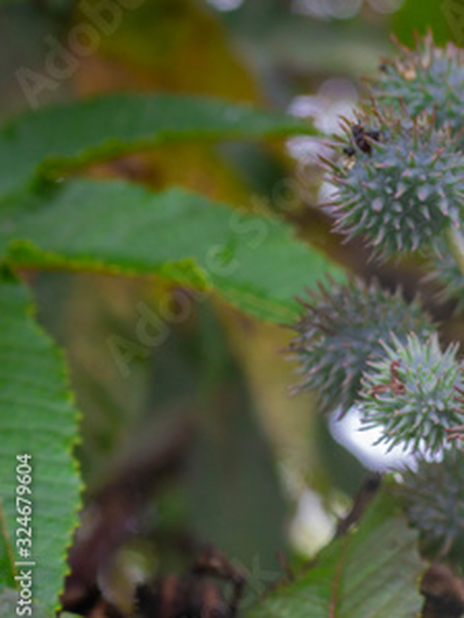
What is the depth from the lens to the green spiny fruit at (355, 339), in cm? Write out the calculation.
Edge pixels: (298, 387), (402, 292)
Actual span across the view ≈ 2.4 cm
Span in pixels = sqrt((402 - 298)^2 + (387 - 292)^2) = 141 px
Focal length ≈ 3120 px
Distance = focal length * actual span / span in pixels = 3120 * 2.4 / 141 = 53.1 cm
